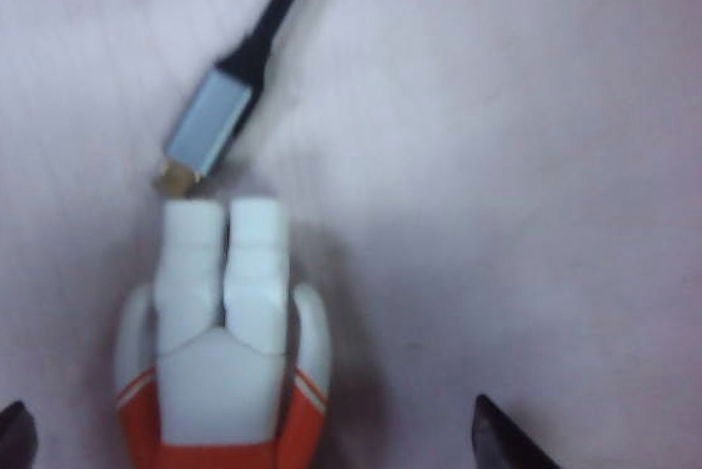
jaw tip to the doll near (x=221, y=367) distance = 0.3 in.
